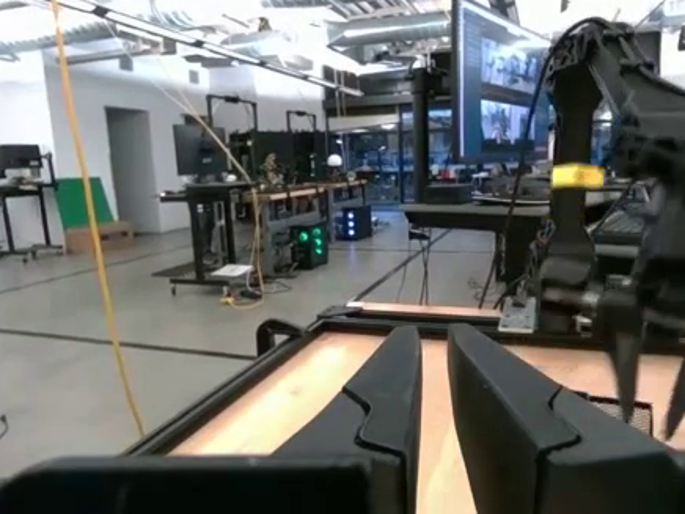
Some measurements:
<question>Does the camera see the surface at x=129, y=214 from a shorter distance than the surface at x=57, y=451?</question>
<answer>no</answer>
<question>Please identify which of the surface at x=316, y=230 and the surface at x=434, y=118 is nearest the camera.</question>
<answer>the surface at x=434, y=118</answer>
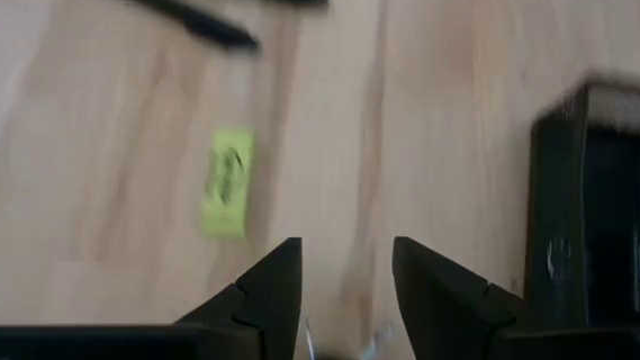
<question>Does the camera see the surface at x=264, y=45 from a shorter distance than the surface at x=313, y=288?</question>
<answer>no</answer>
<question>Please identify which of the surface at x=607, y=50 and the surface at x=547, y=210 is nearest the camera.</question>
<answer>the surface at x=547, y=210</answer>
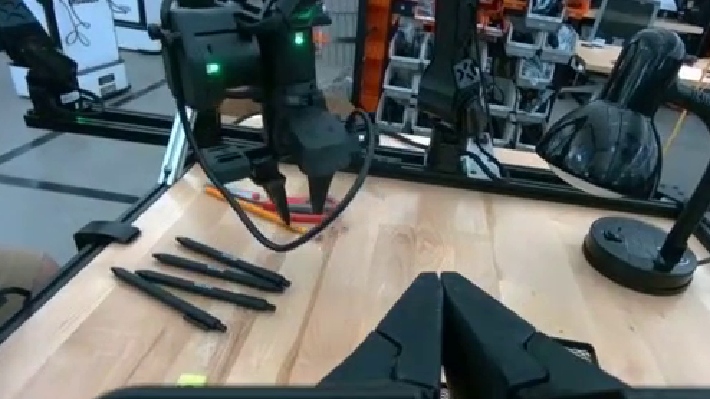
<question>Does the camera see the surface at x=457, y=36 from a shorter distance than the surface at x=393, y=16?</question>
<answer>yes</answer>
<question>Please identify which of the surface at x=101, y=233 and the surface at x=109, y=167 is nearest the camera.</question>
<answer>the surface at x=101, y=233</answer>
